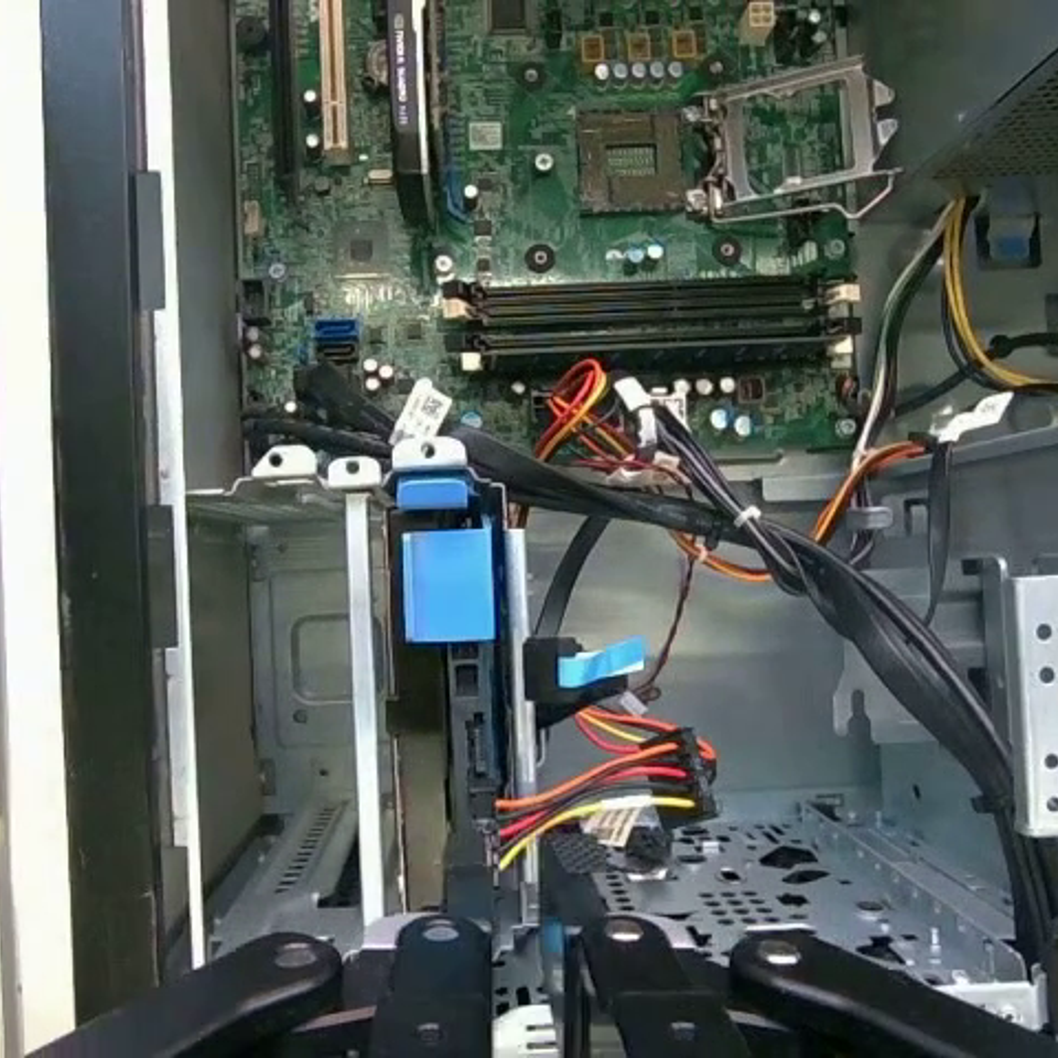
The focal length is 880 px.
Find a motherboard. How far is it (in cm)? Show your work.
Position in the image: (472, 214)
Endpoints: (239, 229), (849, 229)
Size in pixels = 849 - 239 = 610 px
True size ≈ 24.2 cm
Depth = focal length * true size / size in pixels = 880 * 24.2 / 610 = 34.9 cm
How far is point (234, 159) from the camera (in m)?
0.354
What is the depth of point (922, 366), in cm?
35.5
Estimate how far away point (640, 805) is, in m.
0.220
